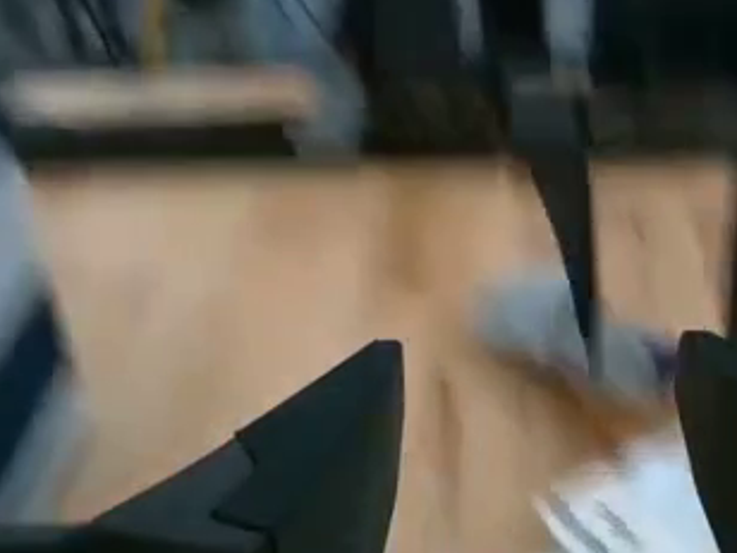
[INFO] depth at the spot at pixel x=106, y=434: 437 millimetres
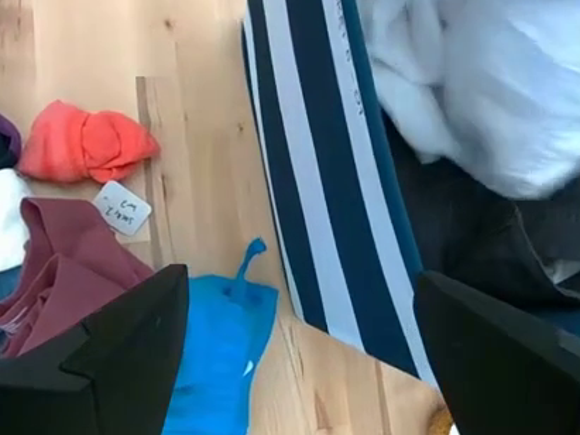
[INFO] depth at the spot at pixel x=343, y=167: 275 millimetres
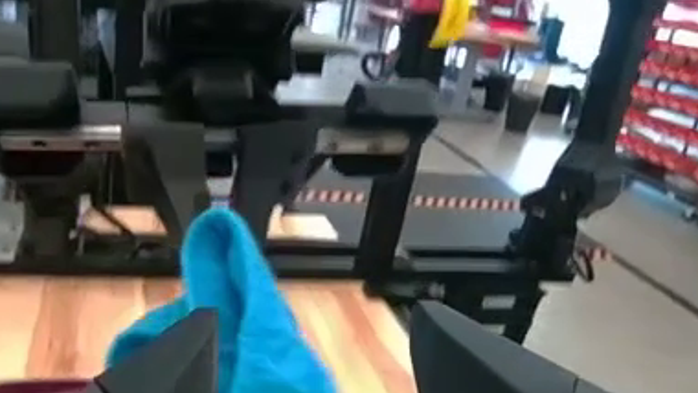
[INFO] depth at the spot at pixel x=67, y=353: 477 millimetres
